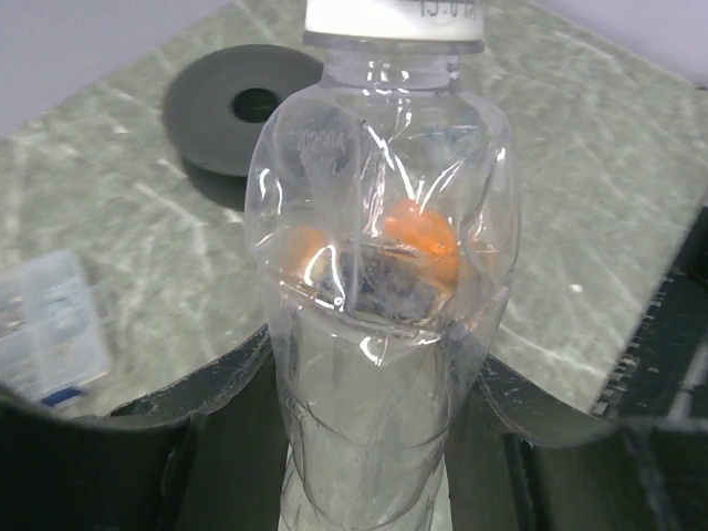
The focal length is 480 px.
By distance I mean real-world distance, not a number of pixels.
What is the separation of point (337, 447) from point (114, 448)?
0.181ft

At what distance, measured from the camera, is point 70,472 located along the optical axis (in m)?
0.046

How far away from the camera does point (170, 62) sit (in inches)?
26.07

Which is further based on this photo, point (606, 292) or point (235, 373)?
point (606, 292)

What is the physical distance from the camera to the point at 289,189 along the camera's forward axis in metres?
0.089

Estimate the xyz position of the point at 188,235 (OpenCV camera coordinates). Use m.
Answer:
(-0.177, -0.033, 0.530)

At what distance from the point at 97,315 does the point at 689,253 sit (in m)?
0.628

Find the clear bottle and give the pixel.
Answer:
[378,254]

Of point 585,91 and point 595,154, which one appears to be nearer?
point 595,154

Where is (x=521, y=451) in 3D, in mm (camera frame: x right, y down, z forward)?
(20, 22, 56)

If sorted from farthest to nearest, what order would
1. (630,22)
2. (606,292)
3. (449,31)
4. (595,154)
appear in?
(630,22) > (595,154) > (606,292) > (449,31)

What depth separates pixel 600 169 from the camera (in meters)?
0.589

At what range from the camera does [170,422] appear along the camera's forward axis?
0.223ft

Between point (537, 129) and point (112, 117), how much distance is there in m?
0.541

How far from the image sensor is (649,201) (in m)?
0.566

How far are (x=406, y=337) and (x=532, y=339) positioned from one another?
43.7 centimetres

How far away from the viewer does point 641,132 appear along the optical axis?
0.625 m

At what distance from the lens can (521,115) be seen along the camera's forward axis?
632 millimetres
